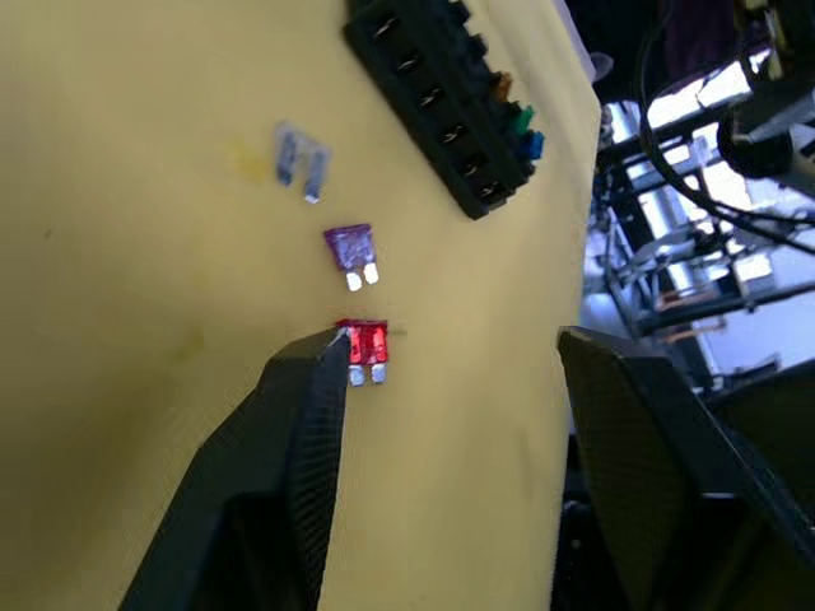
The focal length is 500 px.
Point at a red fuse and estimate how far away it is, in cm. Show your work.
Pixel: (369, 334)
Edge pixels: (361, 320), (364, 382)
Apparent size = √((364 - 361)² + (382 - 320)²) = 62 px
Physical size ≈ 1.7 cm
Distance = focal length · physical size / apparent size = 500 · 1.7 / 62 = 13.7 cm
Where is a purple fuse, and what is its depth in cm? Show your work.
Pixel: (349, 242)
Edge pixels: (345, 227), (368, 283)
Apparent size = √((368 - 345)² + (283 - 227)²) = 61 px
Physical size ≈ 1.8 cm
Distance = focal length · physical size / apparent size = 500 · 1.8 / 61 = 14.8 cm
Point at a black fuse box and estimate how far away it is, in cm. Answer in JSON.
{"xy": [414, 45], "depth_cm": 17.9}
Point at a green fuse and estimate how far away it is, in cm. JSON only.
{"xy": [522, 124], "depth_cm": 20.6}
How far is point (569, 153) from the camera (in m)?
0.372
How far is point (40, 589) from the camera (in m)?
0.072
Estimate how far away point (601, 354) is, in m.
0.079
